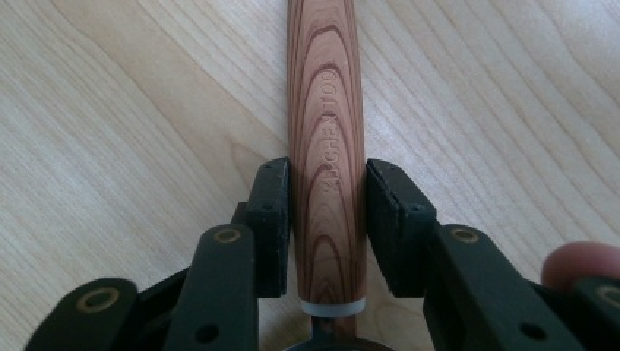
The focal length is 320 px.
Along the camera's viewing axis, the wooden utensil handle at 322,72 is 0.086 m out.
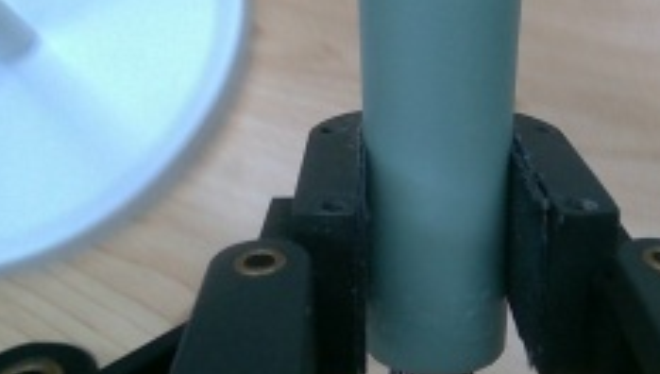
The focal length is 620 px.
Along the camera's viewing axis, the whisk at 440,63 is 0.079 m out.
